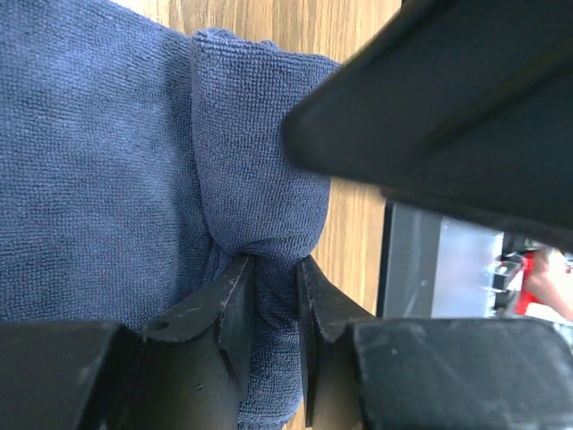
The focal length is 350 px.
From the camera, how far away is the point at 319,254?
0.721 ft

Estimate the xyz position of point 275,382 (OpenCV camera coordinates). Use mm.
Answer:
(-5, 64, 138)

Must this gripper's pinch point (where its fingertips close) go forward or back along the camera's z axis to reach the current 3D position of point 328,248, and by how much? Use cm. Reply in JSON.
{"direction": "forward", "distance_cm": 7.8}

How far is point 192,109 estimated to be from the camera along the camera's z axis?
12.1 cm

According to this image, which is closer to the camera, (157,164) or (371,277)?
(157,164)

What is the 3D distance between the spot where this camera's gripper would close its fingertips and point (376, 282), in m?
0.17

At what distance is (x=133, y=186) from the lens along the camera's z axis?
0.12 m

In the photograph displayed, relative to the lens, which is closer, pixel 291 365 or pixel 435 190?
pixel 435 190

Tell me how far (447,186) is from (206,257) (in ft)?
0.36

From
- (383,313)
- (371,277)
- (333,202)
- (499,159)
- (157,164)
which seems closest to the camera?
(499,159)

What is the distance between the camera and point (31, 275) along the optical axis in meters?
0.10

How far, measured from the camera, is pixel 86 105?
0.10 metres

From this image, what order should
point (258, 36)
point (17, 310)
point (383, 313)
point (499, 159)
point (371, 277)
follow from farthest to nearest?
point (383, 313)
point (371, 277)
point (258, 36)
point (17, 310)
point (499, 159)

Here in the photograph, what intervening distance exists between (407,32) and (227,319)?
2.74 inches

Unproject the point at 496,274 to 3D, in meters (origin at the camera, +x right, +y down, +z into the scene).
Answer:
(0.419, 0.110, 0.701)

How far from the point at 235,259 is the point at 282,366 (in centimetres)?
4.7

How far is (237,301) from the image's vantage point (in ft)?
0.30

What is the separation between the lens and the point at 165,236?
0.13m

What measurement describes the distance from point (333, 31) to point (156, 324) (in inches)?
7.55

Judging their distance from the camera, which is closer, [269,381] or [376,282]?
[269,381]

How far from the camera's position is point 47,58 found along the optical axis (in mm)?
96

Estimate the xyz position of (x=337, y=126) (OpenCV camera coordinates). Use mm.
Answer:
(10, -19, 71)

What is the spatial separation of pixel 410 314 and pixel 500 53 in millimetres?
344

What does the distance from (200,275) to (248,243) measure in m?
0.03

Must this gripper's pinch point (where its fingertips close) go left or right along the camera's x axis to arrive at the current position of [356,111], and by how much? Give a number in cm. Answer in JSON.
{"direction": "right", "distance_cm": 1.9}

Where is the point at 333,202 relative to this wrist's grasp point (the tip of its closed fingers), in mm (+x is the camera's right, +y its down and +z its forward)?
(34, -28, 76)

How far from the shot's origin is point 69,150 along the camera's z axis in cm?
10.3
